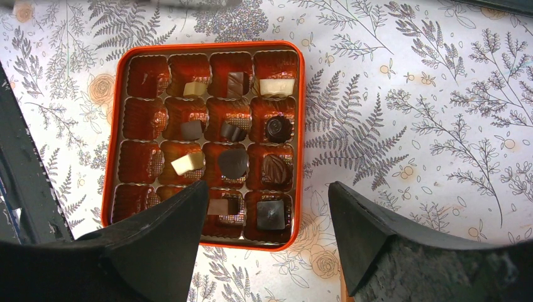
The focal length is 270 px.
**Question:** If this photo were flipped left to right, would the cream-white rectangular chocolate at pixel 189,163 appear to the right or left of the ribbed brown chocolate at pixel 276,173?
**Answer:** right

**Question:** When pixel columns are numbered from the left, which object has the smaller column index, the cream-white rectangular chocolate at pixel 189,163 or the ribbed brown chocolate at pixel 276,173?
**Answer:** the cream-white rectangular chocolate

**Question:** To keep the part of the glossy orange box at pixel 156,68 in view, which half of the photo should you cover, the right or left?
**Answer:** right

